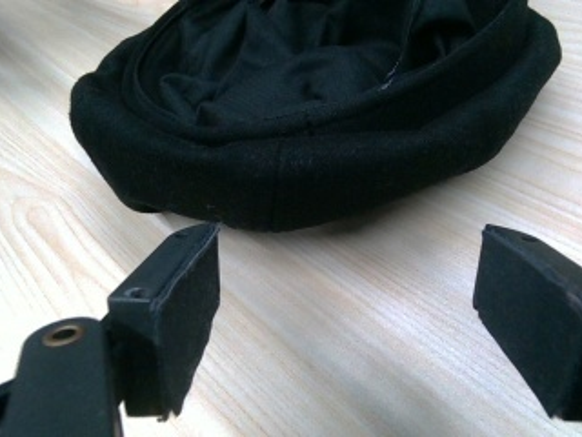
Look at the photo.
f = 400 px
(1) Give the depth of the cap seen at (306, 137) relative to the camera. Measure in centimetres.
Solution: 13.6cm
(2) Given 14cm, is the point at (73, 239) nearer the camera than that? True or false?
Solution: False
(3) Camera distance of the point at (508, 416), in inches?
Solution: 4.8in
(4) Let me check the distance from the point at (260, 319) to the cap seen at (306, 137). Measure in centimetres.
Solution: 7.2cm
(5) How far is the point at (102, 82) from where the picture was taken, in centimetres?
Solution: 17.8cm
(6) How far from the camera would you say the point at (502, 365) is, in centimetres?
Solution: 13.0cm
